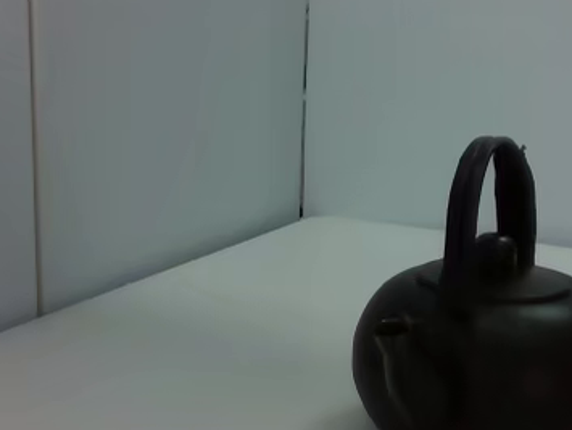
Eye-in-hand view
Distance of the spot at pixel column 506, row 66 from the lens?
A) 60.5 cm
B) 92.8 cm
B
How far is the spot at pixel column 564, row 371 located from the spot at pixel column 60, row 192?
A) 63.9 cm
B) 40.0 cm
B
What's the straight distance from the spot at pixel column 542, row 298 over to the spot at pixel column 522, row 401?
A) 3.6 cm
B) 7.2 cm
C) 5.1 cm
C
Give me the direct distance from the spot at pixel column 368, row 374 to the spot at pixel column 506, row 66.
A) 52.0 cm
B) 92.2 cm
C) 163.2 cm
A
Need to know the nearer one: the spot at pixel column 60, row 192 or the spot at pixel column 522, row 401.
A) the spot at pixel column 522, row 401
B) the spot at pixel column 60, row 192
A
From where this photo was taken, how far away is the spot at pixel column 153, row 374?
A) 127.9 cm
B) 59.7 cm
B
